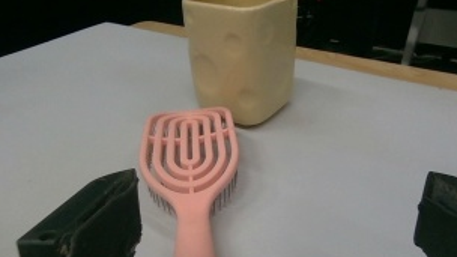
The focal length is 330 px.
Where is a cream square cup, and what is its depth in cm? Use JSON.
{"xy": [239, 21], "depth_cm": 25.1}
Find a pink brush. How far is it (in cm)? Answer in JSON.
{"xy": [188, 161], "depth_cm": 23.6}
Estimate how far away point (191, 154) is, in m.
0.249
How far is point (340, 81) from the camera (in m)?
0.389
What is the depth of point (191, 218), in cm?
20.1
